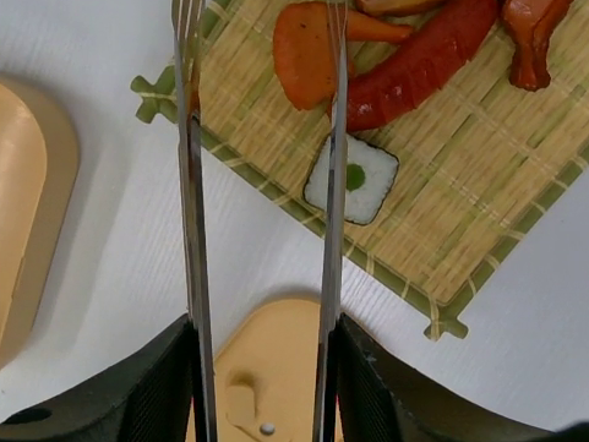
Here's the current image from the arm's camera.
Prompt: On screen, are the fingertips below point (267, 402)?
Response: nope

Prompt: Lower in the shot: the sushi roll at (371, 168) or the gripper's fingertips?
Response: the gripper's fingertips

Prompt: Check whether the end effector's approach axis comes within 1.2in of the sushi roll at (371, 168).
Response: nope

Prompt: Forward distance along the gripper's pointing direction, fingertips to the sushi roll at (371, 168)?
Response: roughly 112mm

